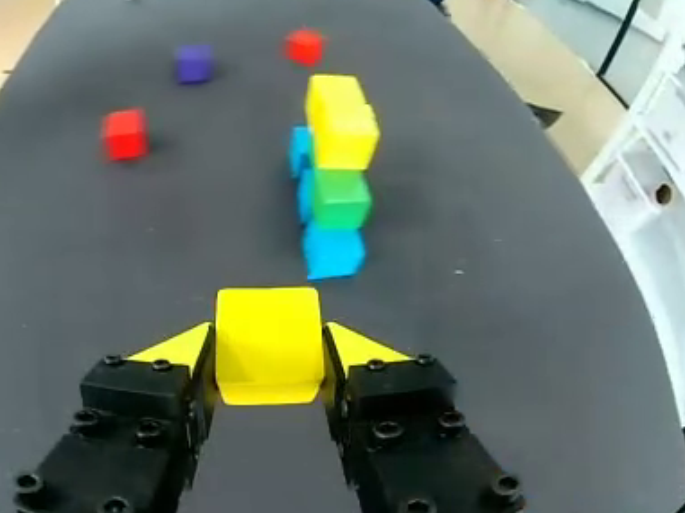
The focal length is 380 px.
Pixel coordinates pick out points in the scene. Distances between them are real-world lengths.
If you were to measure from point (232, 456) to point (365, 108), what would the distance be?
0.222 meters

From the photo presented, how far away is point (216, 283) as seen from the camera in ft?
0.788

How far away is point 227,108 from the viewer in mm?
325

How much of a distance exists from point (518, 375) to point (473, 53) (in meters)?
0.474

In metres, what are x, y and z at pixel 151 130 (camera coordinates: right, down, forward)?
(-0.168, -0.109, 0.294)

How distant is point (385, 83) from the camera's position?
399mm

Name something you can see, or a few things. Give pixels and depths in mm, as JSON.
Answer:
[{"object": "yellow cube", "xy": [268, 342], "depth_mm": 103}]

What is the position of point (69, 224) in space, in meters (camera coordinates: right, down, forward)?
(-0.202, -0.017, 0.231)

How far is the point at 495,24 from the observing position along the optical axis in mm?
2671

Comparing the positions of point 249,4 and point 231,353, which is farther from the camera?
point 249,4

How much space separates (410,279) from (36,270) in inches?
10.63

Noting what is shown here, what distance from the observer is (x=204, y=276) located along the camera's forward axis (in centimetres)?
24.0

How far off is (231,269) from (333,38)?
35.2 cm

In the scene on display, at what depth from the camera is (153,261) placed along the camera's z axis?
23.5 centimetres

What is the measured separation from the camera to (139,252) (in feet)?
0.774

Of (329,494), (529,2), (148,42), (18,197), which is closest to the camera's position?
(329,494)

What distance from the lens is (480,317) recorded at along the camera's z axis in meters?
0.270

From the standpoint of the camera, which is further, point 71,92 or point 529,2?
point 529,2
